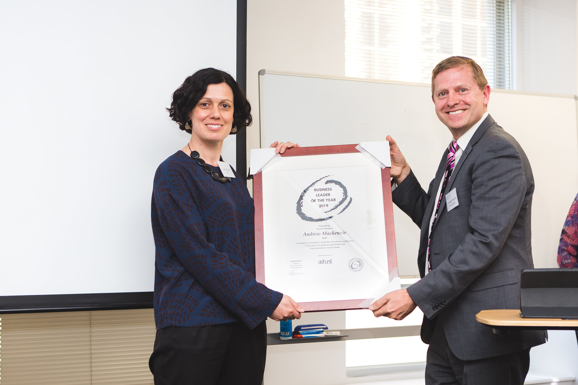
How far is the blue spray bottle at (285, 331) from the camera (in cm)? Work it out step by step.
Opposite edges: (287, 319), (287, 339)
Physical size ≈ 12.3 cm
Size in the image = 339 − 319 = 20 px
Focal length ≈ 410 px
Depth = focal length × physical size / size in the image = 410 × 12.3 / 20 = 252.2 cm
